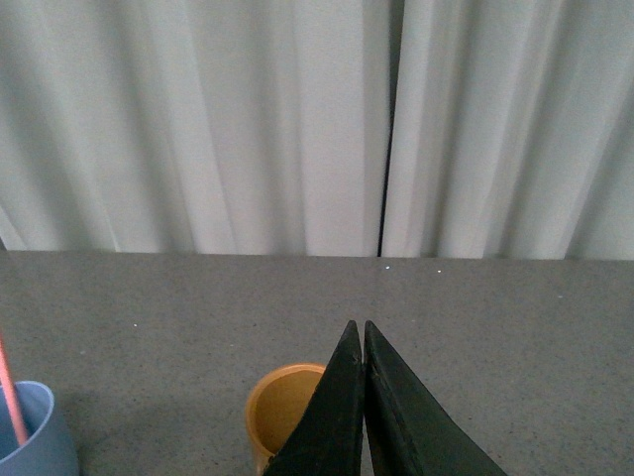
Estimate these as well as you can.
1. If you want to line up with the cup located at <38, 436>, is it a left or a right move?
Left.
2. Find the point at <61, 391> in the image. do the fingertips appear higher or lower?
Higher.
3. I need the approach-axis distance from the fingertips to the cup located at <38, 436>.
About 95 mm.
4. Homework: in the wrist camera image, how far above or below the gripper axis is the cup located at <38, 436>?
Down 189 mm.
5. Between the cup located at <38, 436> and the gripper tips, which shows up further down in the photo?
The cup located at <38, 436>.
